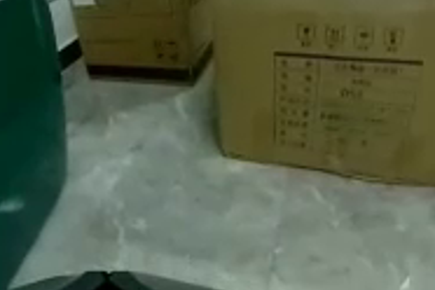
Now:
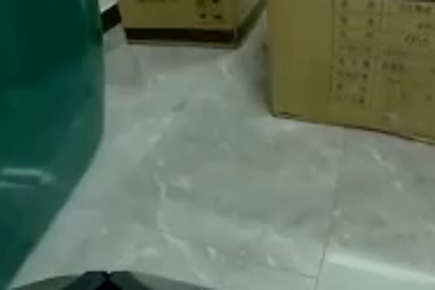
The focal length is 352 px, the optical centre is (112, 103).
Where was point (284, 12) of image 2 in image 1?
[229, 68]
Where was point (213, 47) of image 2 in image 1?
[170, 84]
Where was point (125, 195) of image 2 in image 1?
[87, 237]
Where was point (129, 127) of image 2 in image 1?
[90, 169]
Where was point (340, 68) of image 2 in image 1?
[282, 117]
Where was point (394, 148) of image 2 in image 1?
[333, 187]
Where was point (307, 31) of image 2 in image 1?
[251, 85]
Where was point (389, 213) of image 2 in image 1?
[325, 251]
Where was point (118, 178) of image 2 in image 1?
[80, 221]
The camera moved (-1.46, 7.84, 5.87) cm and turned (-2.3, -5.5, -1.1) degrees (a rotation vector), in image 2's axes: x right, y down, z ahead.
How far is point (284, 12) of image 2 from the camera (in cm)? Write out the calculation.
Same point in image 1: (229, 68)
Lens distortion: too large to triangulate
Depth by eye ≈ 63.4 cm
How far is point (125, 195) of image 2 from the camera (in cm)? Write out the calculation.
Same point in image 1: (87, 237)
Lens distortion: too large to triangulate
Depth by eye ≈ 70.0 cm
